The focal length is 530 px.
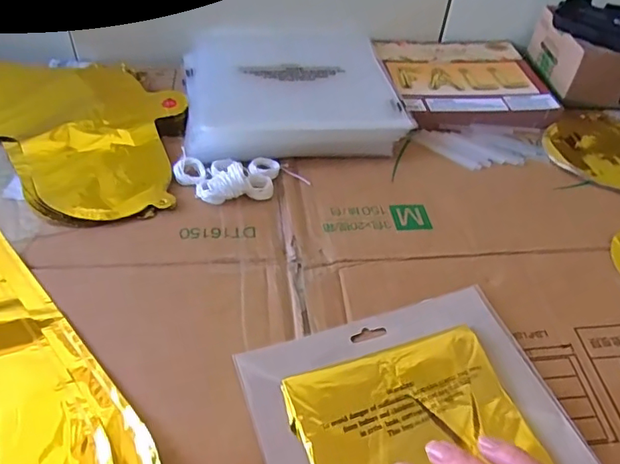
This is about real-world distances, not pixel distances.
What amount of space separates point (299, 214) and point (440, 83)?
274 mm

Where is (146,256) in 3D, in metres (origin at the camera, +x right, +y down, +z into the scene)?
(-0.132, 0.020, 0.426)

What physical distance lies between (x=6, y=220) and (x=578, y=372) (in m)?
0.469

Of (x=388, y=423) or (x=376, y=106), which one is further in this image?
(x=376, y=106)

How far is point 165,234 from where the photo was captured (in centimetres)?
44.5

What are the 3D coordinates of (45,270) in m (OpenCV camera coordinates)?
(-0.207, 0.030, 0.411)

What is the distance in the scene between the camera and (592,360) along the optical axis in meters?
0.388

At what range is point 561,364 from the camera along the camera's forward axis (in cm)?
38.4

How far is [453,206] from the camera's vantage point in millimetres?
493

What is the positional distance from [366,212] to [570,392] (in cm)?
21.5

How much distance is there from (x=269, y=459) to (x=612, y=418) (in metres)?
0.234

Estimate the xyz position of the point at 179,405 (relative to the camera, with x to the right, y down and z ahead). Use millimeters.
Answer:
(-85, 113, 341)

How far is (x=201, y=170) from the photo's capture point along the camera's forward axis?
495 mm

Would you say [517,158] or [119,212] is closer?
[119,212]

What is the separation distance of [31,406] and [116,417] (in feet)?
0.184

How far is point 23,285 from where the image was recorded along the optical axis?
0.398 m

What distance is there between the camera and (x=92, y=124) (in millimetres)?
534

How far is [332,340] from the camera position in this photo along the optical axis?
0.382m

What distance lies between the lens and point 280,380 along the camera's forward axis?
0.354 meters

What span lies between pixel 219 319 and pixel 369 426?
0.132 m

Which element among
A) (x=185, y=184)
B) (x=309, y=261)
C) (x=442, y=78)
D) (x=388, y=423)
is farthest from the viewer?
(x=442, y=78)

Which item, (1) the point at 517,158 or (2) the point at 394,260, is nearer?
(2) the point at 394,260

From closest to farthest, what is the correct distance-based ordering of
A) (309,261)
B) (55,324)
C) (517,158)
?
1. (55,324)
2. (309,261)
3. (517,158)
